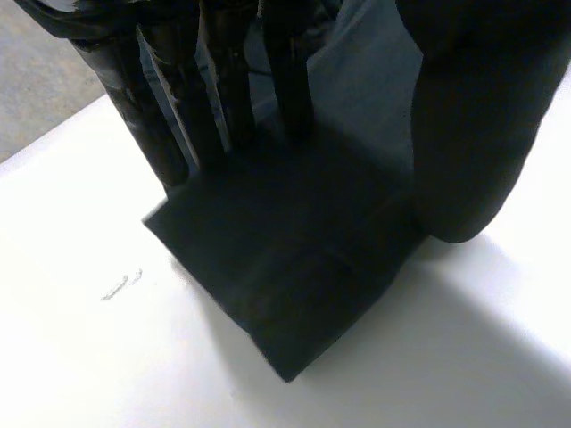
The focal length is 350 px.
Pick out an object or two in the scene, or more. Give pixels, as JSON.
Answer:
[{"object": "cloth", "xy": [294, 268]}]

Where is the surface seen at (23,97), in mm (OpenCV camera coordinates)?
(-434, -198, 573)

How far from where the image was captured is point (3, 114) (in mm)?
571

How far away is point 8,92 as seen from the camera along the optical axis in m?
0.563

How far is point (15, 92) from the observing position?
0.566 m

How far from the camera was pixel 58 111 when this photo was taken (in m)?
0.602

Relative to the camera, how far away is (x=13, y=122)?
1.910 ft

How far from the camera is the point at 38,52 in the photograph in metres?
0.558

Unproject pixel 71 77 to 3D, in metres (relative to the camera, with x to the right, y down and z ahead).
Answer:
(-0.365, -0.238, 0.591)

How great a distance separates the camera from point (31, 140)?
23.68 inches

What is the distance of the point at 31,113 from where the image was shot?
587 mm
